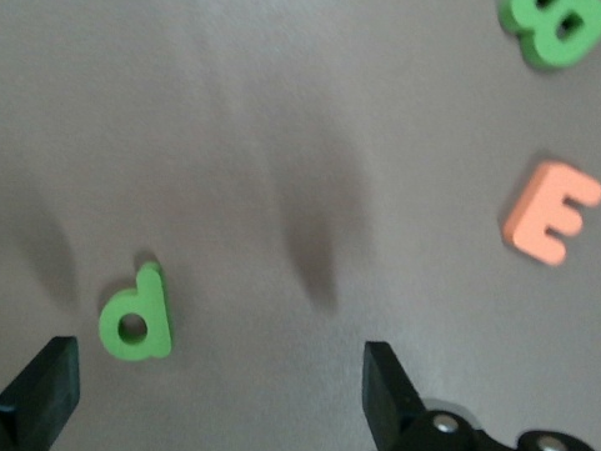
Suppose the image is cut down the middle and the two halves trade places. Would the small green letter at (555, 13) then sit in the left-hand half?
yes
If a banner gradually covered the image from the bottom up, which of the small green letter at (555, 13) or the orange letter at (541, 211) would be hidden first?
the orange letter
Where, left or right, would the small green letter at (555, 13) be in a left-right mirrored copy of the picture?
left
